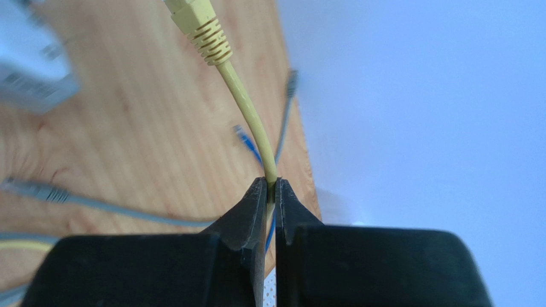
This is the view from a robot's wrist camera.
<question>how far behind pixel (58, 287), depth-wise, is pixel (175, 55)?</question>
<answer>26.7 centimetres</answer>
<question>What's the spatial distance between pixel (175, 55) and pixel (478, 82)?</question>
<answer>33.4 centimetres</answer>
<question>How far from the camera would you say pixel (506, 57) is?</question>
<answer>27.7 centimetres</answer>
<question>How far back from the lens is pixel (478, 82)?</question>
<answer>30.1 centimetres</answer>
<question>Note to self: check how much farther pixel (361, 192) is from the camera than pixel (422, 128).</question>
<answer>10.4 centimetres</answer>
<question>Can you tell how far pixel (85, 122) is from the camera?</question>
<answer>24.3 centimetres</answer>
